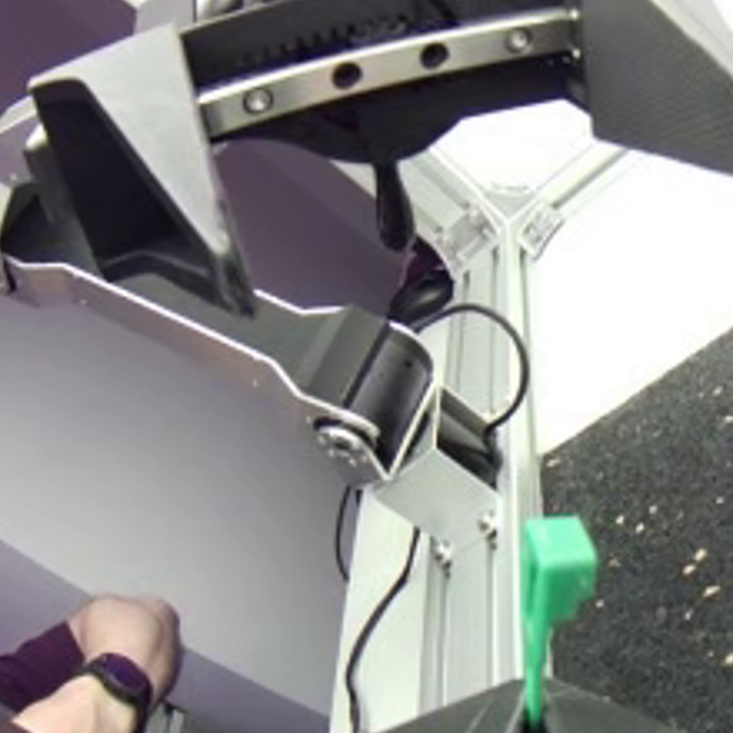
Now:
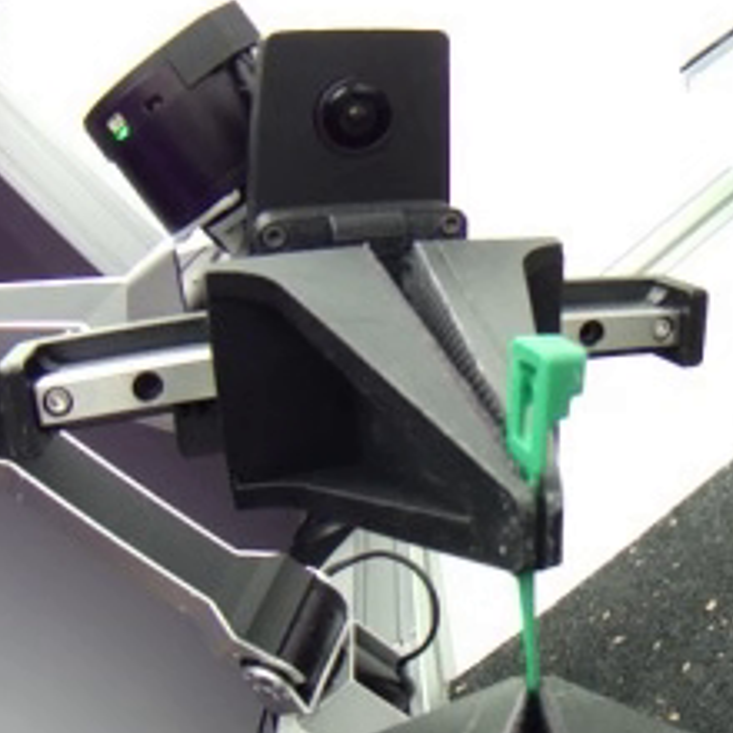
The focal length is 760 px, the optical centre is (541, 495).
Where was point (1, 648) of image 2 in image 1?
[90, 434]
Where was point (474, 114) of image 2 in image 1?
out of view
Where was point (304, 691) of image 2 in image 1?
[384, 455]
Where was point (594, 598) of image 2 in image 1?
[705, 372]
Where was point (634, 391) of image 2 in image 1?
out of view
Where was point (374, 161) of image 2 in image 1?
out of view
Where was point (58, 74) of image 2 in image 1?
out of view
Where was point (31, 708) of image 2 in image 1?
[119, 492]
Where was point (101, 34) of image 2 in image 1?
out of view
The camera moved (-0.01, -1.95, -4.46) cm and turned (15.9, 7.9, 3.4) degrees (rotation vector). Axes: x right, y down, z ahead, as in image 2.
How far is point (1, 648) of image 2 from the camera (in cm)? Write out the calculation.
Match in image 1: (90, 434)
Lens distortion: too large to triangulate
Estimated depth: about 134.5 cm
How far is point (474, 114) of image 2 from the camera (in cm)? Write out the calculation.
Match in image 1: out of view, so can't triangulate
Estimated depth: about 69.9 cm
